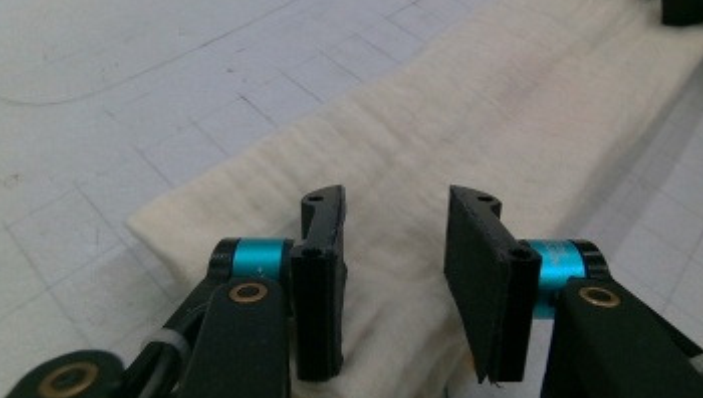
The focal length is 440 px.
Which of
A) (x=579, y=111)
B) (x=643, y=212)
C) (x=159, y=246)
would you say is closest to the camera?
(x=159, y=246)

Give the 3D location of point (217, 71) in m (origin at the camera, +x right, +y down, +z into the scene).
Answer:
(-0.050, -0.048, 0.163)

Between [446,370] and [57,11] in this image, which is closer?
[446,370]

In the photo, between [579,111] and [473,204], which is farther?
[579,111]

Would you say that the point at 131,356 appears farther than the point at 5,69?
No

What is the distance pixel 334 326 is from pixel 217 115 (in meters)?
0.10

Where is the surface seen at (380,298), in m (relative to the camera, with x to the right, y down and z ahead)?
(0.006, 0.022, 0.096)

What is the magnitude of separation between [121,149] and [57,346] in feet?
0.20

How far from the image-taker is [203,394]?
0.159 ft

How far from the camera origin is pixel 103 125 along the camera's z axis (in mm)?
143

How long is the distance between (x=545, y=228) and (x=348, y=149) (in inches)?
2.37

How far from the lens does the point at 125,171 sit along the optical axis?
0.13 meters

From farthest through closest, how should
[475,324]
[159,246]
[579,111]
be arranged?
[579,111], [159,246], [475,324]

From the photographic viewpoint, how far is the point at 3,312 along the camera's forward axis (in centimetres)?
10.6

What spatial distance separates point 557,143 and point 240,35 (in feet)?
0.42

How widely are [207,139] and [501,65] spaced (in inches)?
4.65

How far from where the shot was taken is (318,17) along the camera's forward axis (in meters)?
0.19

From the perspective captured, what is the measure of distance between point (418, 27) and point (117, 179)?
0.14 metres

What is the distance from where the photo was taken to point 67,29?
0.17 meters

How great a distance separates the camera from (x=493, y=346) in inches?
2.87

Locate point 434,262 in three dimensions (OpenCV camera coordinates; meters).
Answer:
(0.020, 0.015, 0.104)

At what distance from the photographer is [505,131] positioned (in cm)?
15.5

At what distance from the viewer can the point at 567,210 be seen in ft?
0.42
